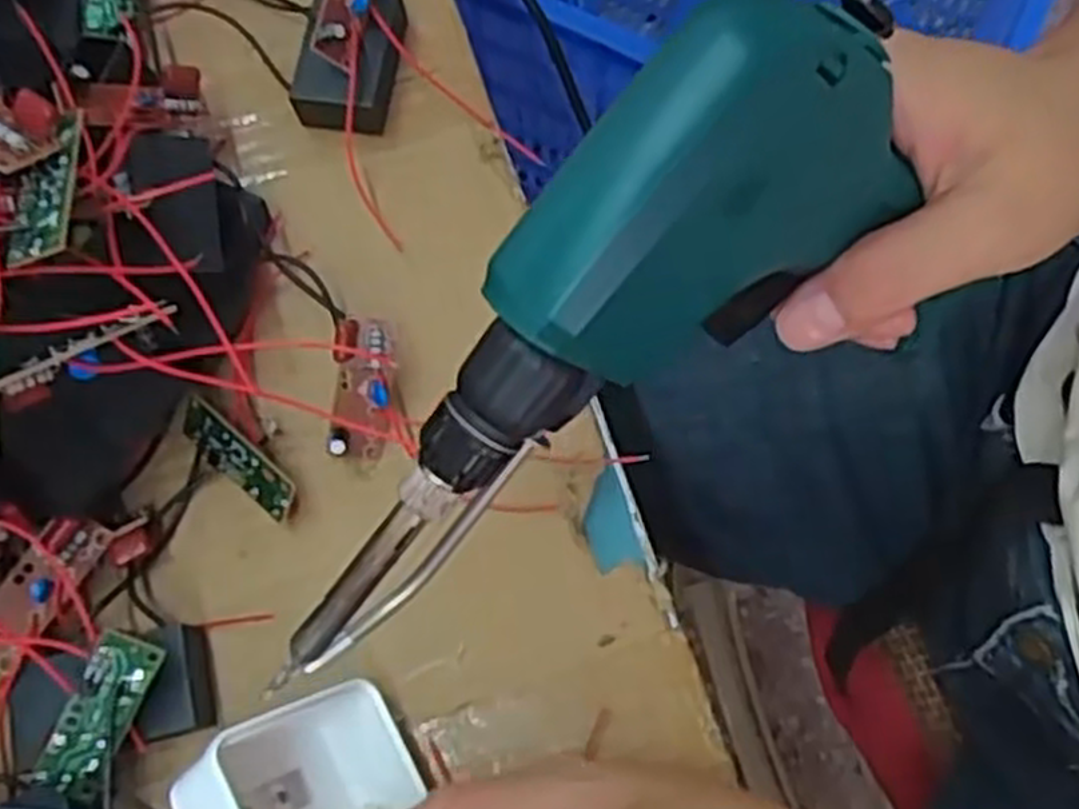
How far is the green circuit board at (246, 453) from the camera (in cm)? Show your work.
Endpoints: (186, 413), (296, 509)
Real size ~ 4.4 cm
Apparent size = sqrt((296 - 186)**2 + (509 - 413)**2) = 146 px
Focal length ~ 1050 px
Depth = focal length * real size / apparent size = 1050 * 4.4 / 146 = 31.6 cm
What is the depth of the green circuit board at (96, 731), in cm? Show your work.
Endpoints: (140, 636), (59, 798)
Real size ~ 4.7 cm
Apparent size = sqrt((140 - 59)**2 + (798 - 636)**2) = 181 px
Depth = focal length * real size / apparent size = 1050 * 4.7 / 181 = 27.3 cm
